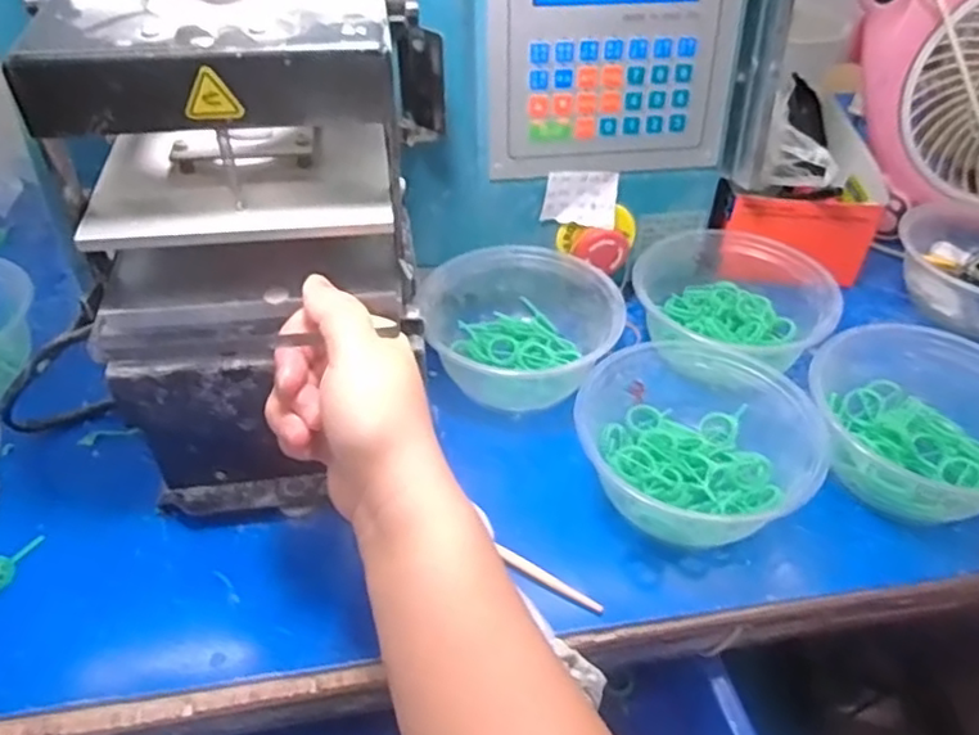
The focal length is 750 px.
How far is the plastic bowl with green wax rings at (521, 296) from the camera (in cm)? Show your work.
Endpoints: (418, 308), (626, 308)
True size ≈ 14.6 cm
Size in pixels = 626 - 418 = 208 px
Depth = focal length × true size / size in pixels = 750 × 14.6 / 208 = 52.6 cm
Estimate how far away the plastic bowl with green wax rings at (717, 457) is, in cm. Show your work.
Endpoints: (580, 443), (830, 444)
True size ≈ 14.8 cm
Size in pixels = √((830 - 580)² + (444 - 443)²) = 250 px
Depth = focal length × true size / size in pixels = 750 × 14.8 / 250 = 44.4 cm
